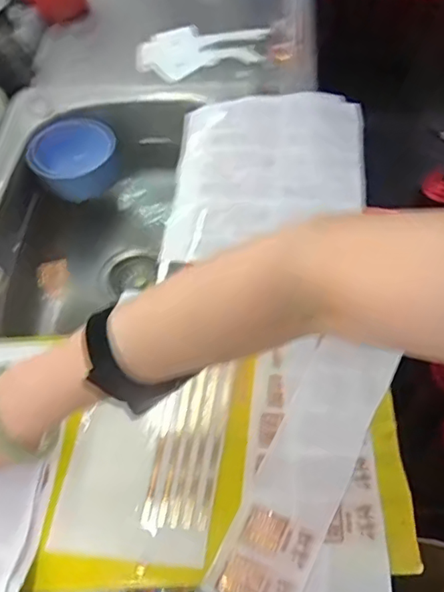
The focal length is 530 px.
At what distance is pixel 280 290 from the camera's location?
0.965 feet

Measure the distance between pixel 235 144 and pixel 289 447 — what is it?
1.395ft

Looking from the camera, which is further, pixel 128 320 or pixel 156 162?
pixel 156 162

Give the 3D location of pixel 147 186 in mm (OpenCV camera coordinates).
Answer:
(-105, -149, 823)

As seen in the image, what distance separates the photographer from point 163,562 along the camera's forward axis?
1.259 ft

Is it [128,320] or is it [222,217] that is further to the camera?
[222,217]

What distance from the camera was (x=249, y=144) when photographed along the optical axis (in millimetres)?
709

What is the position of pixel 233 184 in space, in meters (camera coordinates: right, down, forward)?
(0.015, -0.123, 0.661)

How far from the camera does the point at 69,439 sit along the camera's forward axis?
45.1 centimetres

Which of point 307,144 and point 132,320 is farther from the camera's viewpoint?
point 307,144

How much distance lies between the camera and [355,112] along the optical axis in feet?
2.509

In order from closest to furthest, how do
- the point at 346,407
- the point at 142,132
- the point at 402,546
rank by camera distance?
the point at 402,546 → the point at 346,407 → the point at 142,132

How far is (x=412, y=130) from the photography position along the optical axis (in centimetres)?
177.5

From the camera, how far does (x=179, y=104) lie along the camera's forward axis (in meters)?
0.826

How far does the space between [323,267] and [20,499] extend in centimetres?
32.9

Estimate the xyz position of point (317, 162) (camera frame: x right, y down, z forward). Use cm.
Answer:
(11.6, -15.0, 66.8)

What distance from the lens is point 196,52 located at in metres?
0.882

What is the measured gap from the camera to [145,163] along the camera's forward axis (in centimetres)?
87.8

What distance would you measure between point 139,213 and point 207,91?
21.4 centimetres

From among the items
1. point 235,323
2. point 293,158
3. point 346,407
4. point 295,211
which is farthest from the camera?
point 293,158

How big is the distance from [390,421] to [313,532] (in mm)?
116

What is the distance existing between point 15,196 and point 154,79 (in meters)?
0.264

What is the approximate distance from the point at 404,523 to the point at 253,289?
23.0 cm
